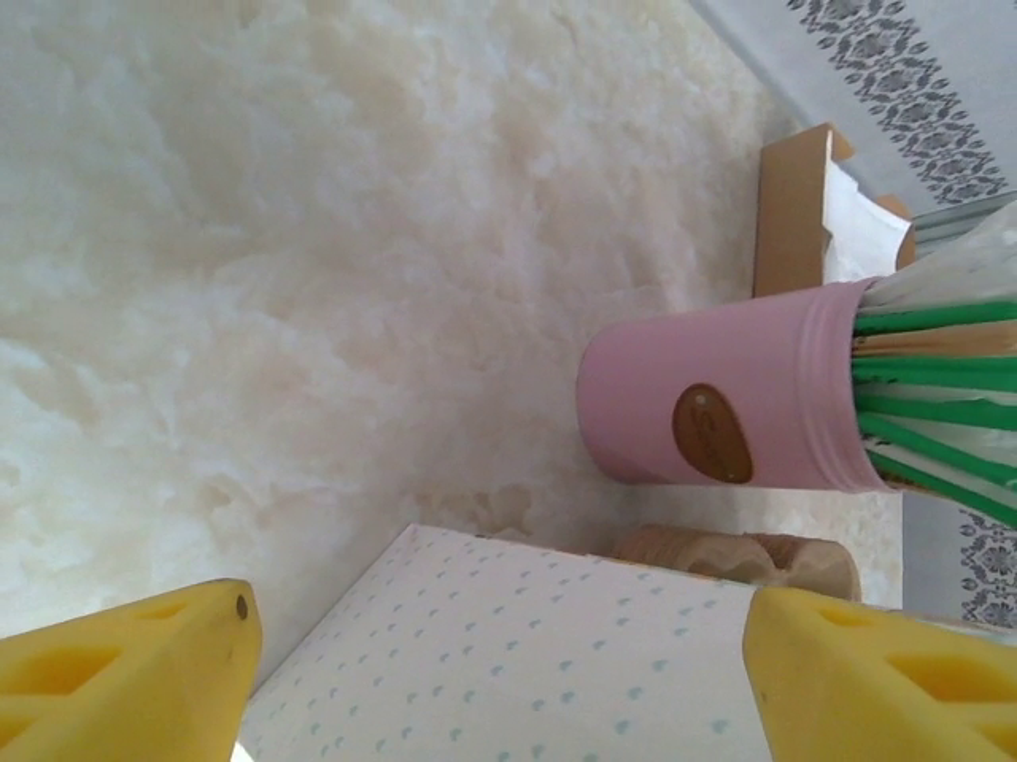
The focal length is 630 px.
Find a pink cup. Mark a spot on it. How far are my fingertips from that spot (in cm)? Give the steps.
Where the fingertips would meet: pixel (503, 614), depth ≈ 9.4 cm
Pink cup: pixel (725, 396), depth ≈ 30.3 cm
Ahead = object depth - fingertip depth = 30.3 - 9.4 = 20.9 cm
Right of the fingertips ≈ 11.0 cm
Down from the fingertips ≈ -3.0 cm
Straight-line distance = √(ahead² + right² + down²) = √(20.9² + 11.0² + (-3.0)²) = 23.8 cm
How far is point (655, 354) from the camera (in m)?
0.342
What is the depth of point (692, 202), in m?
0.481
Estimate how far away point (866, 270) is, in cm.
58.7
